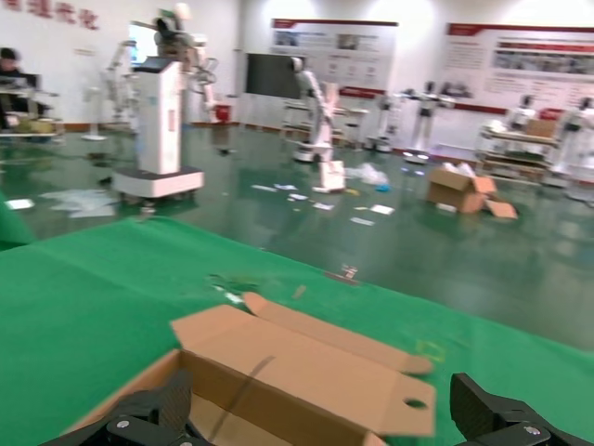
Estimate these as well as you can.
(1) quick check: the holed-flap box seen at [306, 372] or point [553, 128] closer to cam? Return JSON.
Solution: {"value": "holed-flap box seen at [306, 372]"}
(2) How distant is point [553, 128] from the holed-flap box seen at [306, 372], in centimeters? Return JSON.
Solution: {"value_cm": 591}
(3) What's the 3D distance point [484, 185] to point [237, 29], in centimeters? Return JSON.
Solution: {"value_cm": 523}
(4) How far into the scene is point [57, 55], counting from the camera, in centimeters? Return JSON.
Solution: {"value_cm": 460}
